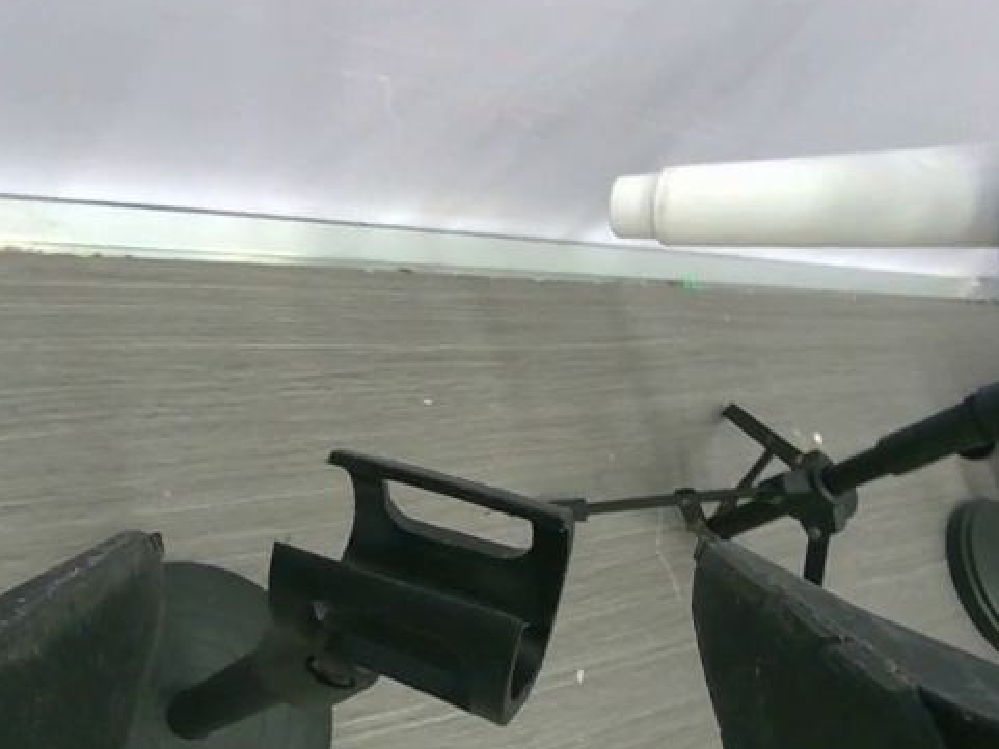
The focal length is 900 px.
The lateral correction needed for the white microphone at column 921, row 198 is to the right.
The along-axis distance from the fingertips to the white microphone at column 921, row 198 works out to 17.0 cm.
